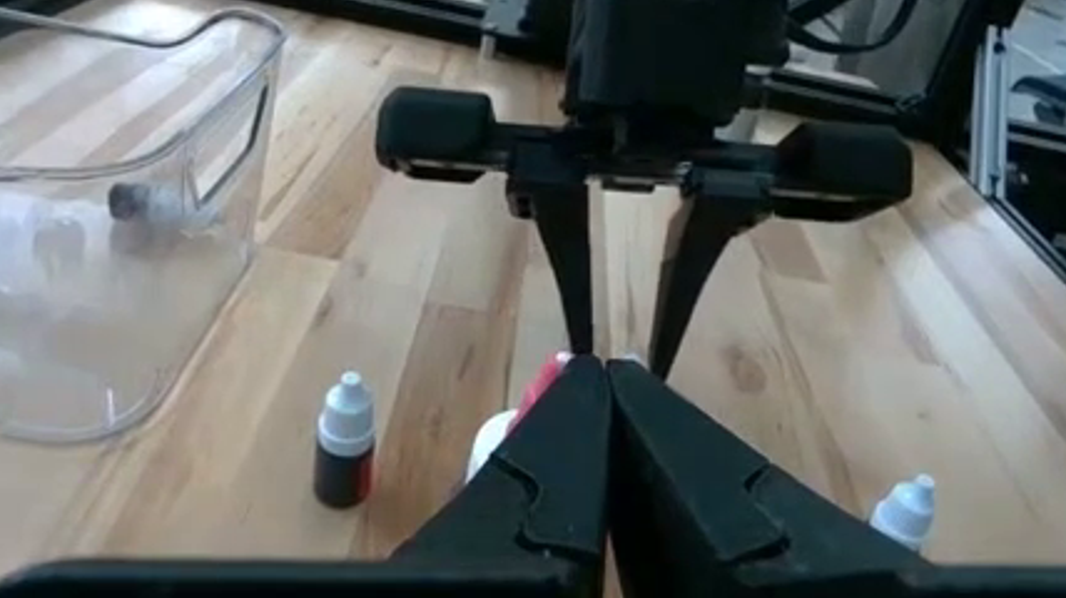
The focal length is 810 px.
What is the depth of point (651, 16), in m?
0.24
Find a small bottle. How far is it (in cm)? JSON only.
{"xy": [344, 452], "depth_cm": 25.8}
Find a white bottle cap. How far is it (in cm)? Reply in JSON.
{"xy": [349, 402], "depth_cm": 25.3}
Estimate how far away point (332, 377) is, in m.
0.32
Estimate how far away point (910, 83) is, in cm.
77.2
